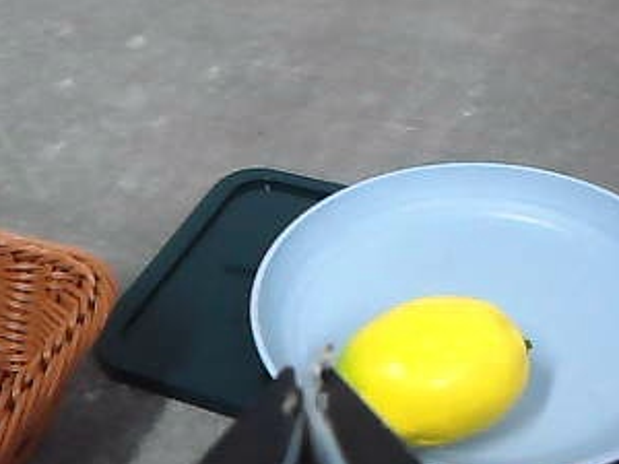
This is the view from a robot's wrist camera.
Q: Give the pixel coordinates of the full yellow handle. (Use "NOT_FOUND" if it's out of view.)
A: NOT_FOUND
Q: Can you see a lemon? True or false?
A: True
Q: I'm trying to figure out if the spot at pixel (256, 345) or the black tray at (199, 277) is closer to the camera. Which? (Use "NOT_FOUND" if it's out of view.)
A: It looks like the spot at pixel (256, 345) is nearer.
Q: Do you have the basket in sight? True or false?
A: True
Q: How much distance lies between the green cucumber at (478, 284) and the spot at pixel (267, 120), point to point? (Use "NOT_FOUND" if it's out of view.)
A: NOT_FOUND
